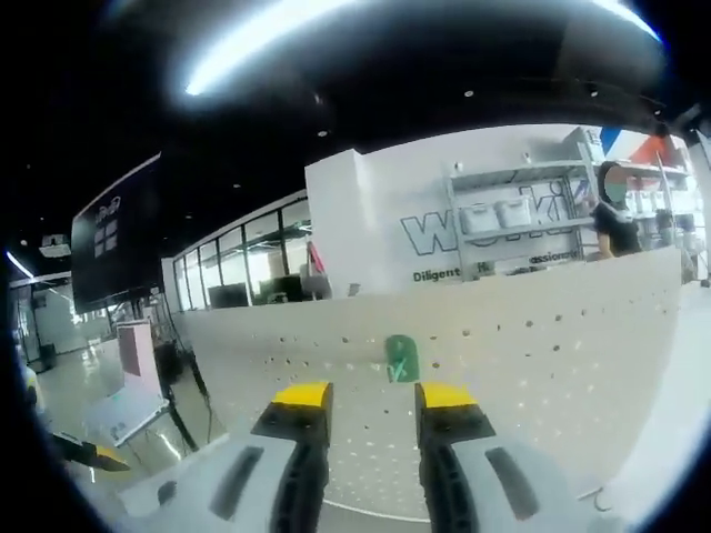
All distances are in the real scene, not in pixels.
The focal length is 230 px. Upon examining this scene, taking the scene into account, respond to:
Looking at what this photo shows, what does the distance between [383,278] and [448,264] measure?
0.754 metres

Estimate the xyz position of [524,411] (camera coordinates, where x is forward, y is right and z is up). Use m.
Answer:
(0.148, 0.138, -0.124)

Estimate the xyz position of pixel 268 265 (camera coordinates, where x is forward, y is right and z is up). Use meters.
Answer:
(4.112, -1.902, 0.129)

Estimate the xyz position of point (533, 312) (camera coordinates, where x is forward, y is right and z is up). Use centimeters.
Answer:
(14.4, 12.3, -3.0)

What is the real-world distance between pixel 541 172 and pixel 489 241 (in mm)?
985

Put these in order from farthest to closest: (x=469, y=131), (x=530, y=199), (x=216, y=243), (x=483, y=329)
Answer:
(x=216, y=243), (x=469, y=131), (x=530, y=199), (x=483, y=329)

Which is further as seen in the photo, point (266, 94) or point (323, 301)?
point (266, 94)

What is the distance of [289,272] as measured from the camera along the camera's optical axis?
3920mm

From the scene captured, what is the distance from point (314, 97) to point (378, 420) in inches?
92.72

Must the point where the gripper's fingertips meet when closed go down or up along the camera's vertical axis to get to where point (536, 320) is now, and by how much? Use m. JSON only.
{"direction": "up", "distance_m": 0.019}

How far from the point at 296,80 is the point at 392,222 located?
1.887 m

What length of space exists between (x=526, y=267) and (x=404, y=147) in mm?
1992

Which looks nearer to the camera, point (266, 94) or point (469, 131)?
point (266, 94)

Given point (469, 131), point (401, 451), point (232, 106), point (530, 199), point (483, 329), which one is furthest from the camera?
point (469, 131)

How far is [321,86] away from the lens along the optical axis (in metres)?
1.549

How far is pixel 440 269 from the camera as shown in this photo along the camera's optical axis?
2557 mm

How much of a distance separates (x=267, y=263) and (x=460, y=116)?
3.920 meters

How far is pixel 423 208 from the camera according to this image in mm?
2571

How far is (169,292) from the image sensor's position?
4573 mm

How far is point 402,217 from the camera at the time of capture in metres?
2.667

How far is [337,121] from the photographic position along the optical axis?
6.871 feet

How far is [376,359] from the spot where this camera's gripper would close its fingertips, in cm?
6.8

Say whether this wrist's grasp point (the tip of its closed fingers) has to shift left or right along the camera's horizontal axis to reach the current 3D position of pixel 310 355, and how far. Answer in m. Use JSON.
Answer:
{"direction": "left", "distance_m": 0.070}

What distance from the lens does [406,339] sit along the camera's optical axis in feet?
0.595

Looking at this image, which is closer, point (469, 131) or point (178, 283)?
point (469, 131)

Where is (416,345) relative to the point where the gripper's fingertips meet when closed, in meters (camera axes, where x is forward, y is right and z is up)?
(0.051, 0.025, -0.003)

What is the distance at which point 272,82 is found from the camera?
4.475 ft
